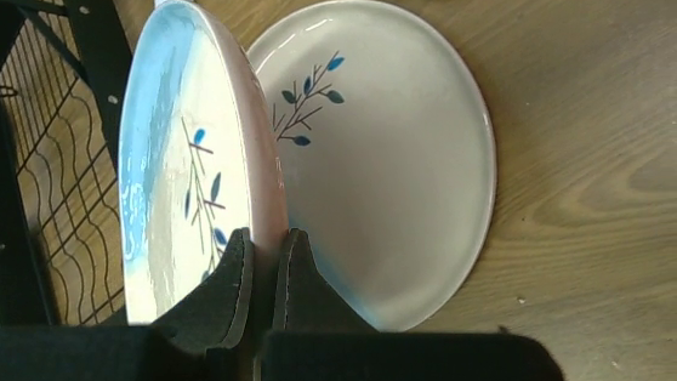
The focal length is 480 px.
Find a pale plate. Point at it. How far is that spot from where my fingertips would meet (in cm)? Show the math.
Where the fingertips would meet: at (272, 244), depth: about 14.9 cm
Pale plate: at (379, 114), depth: about 26.5 cm
Forward = object depth - fingertip depth = 26.5 - 14.9 = 11.6 cm
Right of the fingertips: about 5.5 cm
Down from the fingertips: about -5.6 cm
Total distance = sqrt(forward^2 + right^2 + down^2) = sqrt(11.6^2 + 5.5^2 + (-5.6)^2) = 14.0 cm
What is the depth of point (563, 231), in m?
0.22
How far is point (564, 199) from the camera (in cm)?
21.7
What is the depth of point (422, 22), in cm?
24.4
